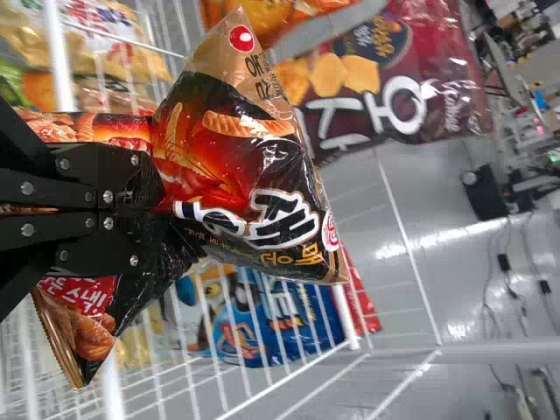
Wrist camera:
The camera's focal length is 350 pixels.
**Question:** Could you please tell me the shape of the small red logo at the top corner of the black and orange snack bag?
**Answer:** Round

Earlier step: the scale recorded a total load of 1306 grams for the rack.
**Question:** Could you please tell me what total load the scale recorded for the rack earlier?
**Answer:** The scale recorded a total load of 1306 grams.

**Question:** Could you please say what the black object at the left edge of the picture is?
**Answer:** A robot gripper

**Question:** What's the distance to the surface at (544, 258) from the camera position? No need to be exact.
**Answer:** 4.5 metres

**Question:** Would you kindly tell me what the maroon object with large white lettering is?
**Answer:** A snack bag

